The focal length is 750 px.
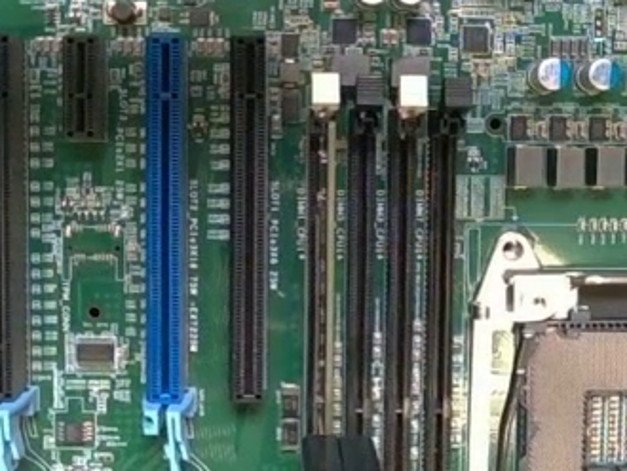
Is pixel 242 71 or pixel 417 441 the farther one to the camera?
pixel 417 441

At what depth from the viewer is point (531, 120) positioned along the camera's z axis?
0.194m

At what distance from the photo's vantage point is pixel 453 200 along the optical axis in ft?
0.625

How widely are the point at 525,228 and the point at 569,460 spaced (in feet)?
0.205

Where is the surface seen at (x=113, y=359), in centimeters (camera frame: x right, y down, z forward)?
(-5.2, 3.2, 19.5)

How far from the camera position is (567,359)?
201 millimetres

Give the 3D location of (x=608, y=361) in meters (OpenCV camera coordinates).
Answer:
(0.077, 0.033, 0.201)

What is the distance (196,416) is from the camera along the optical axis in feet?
0.651

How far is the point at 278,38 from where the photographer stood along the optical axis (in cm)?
18.8

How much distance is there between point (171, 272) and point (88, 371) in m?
0.037

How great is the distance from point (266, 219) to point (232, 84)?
3.6cm

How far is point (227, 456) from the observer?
0.657ft

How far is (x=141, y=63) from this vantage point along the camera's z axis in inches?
7.36

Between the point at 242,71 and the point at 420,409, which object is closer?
the point at 242,71

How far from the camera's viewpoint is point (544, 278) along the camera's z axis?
0.198 m

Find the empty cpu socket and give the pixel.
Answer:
[614, 414]

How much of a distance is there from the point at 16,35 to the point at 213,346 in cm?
9.5
